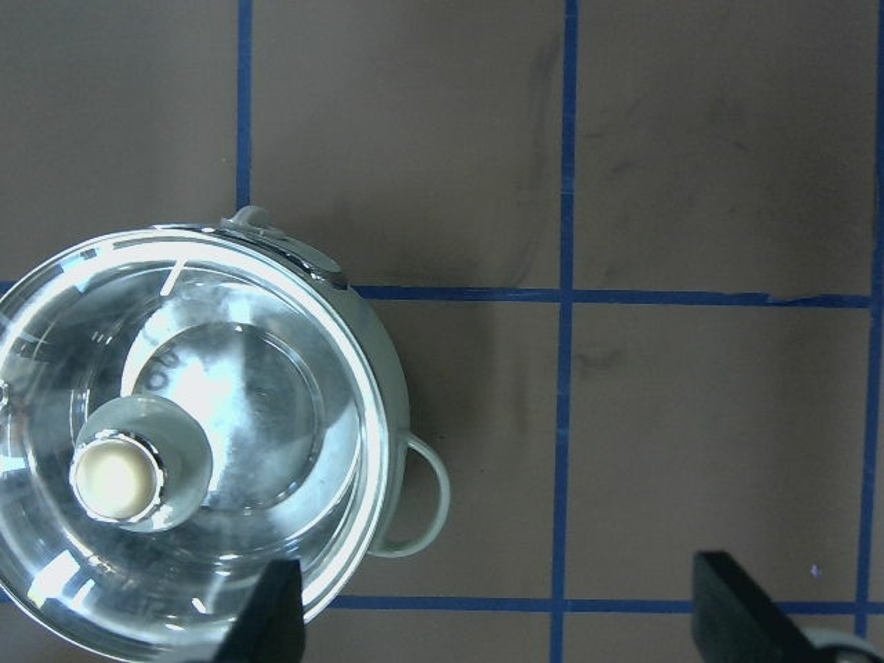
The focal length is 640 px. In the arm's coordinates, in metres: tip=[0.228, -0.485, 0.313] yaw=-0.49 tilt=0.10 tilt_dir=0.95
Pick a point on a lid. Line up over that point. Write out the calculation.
Lid: at (195, 424)
Spot straight below the gripper: (457, 409)
Error right in the image ≈ -0.138 m
Error up in the image ≈ 0.014 m (measured parallel to the ground, though from here the point appears below the landing spot)
Image right, in the arm's axes = (cos(yaw), sin(yaw)) = (cos(-0.49), sin(-0.49)) = (0.882, -0.471)
Image up, in the arm's axes = (-sin(yaw), cos(yaw)) = (0.471, 0.882)
Move = error right × image right + error up × image up = -0.138 × (0.882, -0.471) + 0.014 × (0.471, 0.882) = (-0.115, 0.077) m
Target = tip + move = (0.228, -0.485) + (-0.115, 0.077) = (0.113, -0.408) m
Length of the move = √((-0.115)² + 0.077²) = 0.138 m
Lined up already (within 0.02 m)? 0.138 ≥ 0.02, so no
